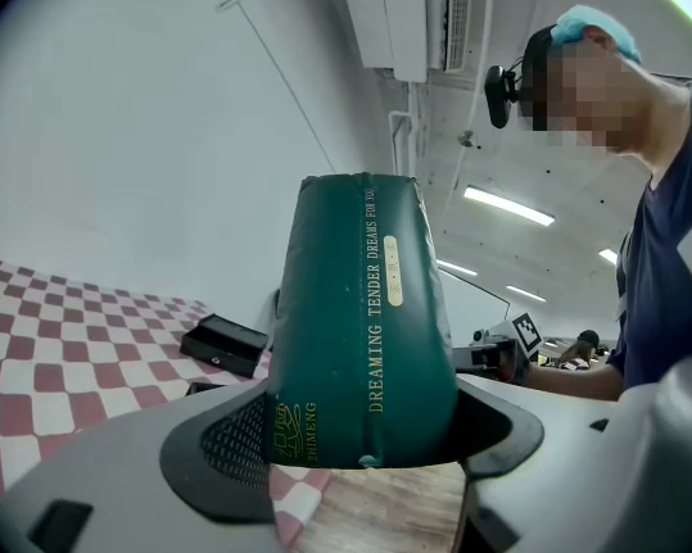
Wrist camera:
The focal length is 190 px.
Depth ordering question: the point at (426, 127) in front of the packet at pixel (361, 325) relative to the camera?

No.

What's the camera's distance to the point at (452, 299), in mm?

1745 mm.

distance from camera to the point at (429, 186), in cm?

317.3 cm.

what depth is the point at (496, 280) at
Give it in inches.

161.9 in.

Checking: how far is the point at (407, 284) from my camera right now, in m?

0.095 m.

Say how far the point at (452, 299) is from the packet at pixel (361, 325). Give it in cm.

196.7 cm.

